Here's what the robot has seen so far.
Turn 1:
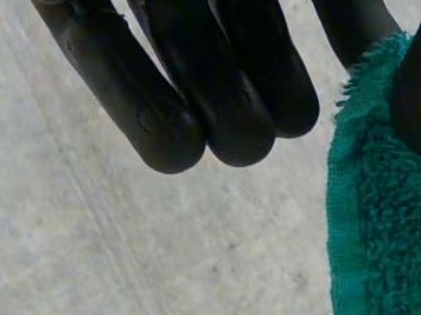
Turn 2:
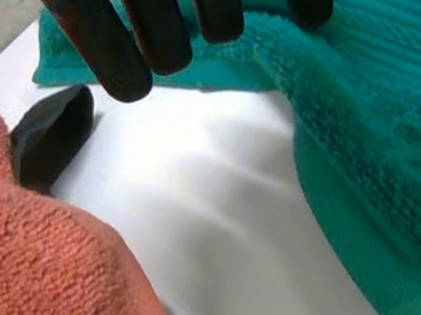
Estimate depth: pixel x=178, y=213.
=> 22.3 cm
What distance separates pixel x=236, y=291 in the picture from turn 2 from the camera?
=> 17.8 cm
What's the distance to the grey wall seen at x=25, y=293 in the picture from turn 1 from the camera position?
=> 65.7 cm
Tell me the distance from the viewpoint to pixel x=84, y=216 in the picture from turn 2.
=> 16.4 cm
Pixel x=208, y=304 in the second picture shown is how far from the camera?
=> 18.2 cm
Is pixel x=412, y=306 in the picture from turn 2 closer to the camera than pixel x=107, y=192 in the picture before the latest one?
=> yes
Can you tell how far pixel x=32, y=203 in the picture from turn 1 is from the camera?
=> 66.8 cm
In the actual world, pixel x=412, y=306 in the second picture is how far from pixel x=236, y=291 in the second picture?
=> 6.3 cm
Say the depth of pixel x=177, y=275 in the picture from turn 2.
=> 20.0 cm
